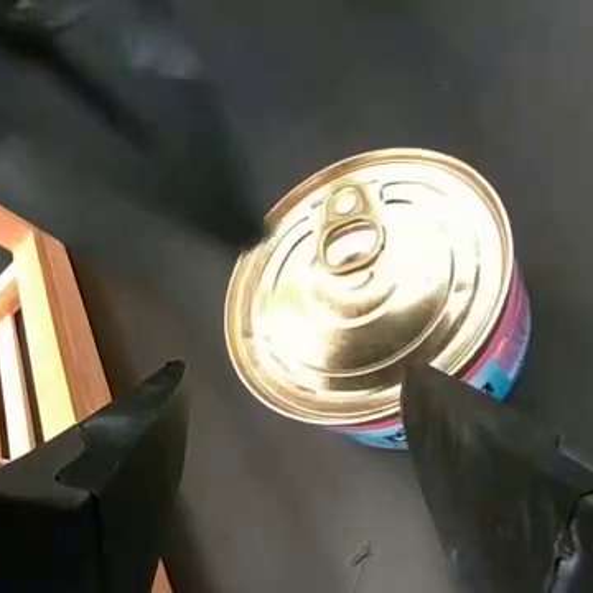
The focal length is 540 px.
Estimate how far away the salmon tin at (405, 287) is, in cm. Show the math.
True size ≈ 7.7 cm
Edges: (238, 373), (511, 234)
Size in pixels = √((511 − 238)² + (373 − 234)²) = 306 px
Distance = focal length × true size / size in pixels = 540 × 7.7 / 306 = 13.6 cm
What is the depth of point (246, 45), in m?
0.332
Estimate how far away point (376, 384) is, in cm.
12.4
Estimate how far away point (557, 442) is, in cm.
7.2
